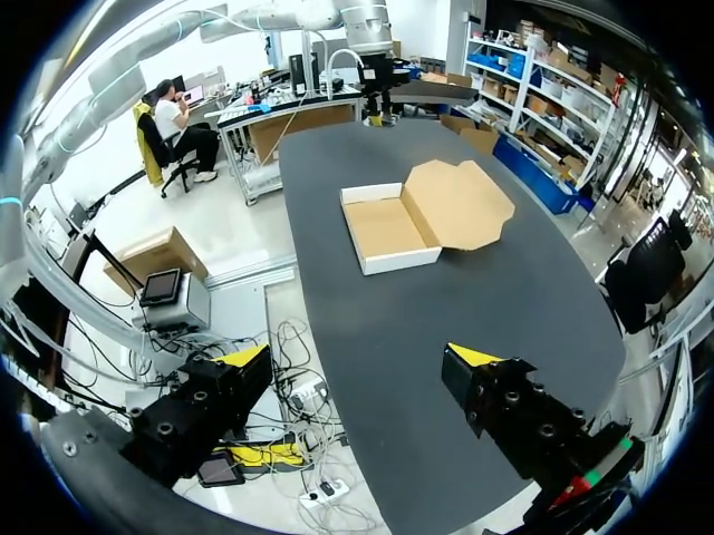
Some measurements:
1. Tell me the distance from the viewpoint to the point at (x=307, y=139). (in cm)
73.0 centimetres
2. Work out how much farther the point at (x=279, y=81) lies from the camera than the point at (x=380, y=137) does. (in cm)
75.8 centimetres
3. Judging by depth only, is the point at (x=285, y=360) nearer to the viewer than the point at (x=444, y=263)?
no
4. How far does the point at (x=260, y=242) lie from the point of view of this shot, in cm?
143.3 centimetres
